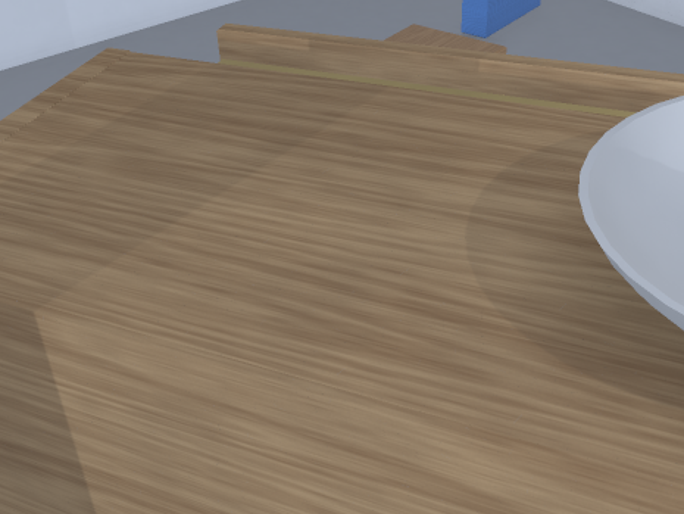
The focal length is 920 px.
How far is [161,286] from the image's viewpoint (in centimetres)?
33.5

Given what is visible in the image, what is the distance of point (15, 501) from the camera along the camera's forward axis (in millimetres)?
418

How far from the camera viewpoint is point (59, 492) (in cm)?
39.5

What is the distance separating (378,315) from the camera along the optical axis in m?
0.316

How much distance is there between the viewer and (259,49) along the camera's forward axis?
57.7cm

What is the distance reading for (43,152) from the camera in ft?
1.391
